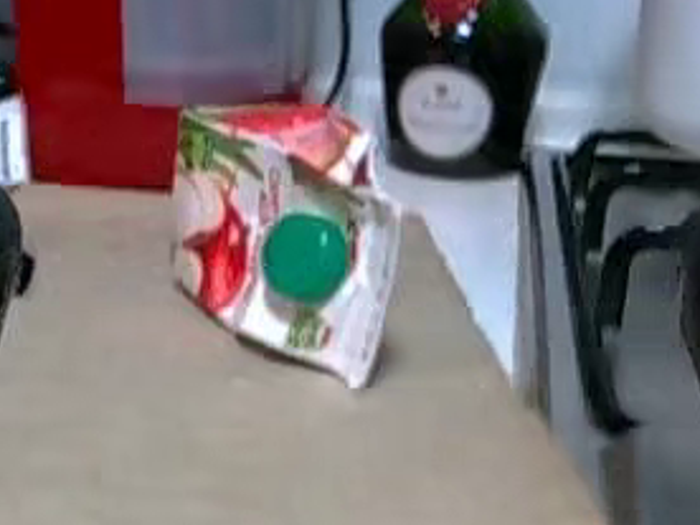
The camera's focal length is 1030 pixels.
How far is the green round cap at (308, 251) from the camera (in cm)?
35.4
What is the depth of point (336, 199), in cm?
33.2
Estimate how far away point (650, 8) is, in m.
0.520
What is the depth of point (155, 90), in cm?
54.3
